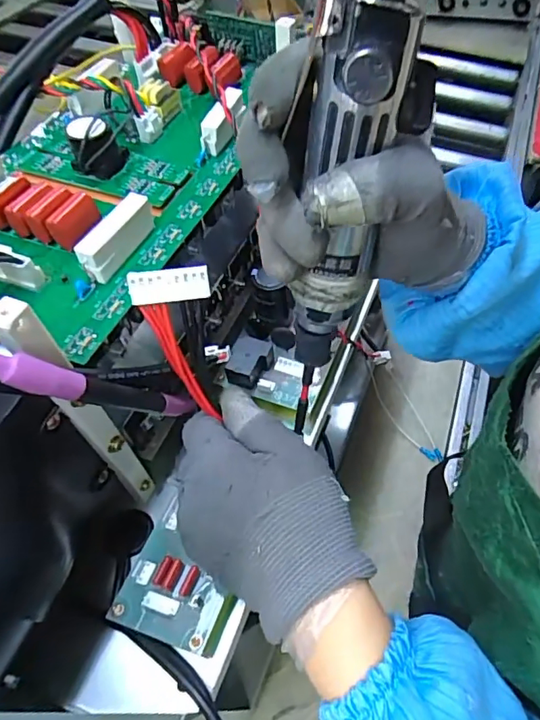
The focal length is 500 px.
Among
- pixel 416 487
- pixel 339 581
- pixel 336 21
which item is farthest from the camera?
pixel 416 487

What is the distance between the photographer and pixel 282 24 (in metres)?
0.329

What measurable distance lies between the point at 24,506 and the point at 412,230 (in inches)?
8.48

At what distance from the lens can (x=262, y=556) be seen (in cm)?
23.1

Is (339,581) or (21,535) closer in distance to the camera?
(339,581)

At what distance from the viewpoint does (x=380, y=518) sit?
0.601 metres

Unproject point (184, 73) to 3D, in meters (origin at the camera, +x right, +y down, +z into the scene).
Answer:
(-0.057, -0.205, 0.364)

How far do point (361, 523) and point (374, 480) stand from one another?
60 millimetres

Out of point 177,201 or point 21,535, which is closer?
point 21,535

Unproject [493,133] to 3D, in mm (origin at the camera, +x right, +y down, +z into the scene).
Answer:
(532, -532, 1086)

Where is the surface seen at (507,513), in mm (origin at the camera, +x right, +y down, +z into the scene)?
(114, 73, 223)

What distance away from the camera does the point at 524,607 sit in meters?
0.200

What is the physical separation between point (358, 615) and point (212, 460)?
0.318ft

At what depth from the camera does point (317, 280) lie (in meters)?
0.240

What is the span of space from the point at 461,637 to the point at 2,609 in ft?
0.663

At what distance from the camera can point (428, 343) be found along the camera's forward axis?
0.971 ft

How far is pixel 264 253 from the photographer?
226mm

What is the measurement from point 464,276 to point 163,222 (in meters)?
0.174

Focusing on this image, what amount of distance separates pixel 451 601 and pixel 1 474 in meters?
0.322

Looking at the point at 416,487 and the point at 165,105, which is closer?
the point at 165,105

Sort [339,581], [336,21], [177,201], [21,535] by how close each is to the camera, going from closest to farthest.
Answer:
[336,21] → [339,581] → [21,535] → [177,201]

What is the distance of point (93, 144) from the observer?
0.962ft

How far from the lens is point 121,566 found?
347mm
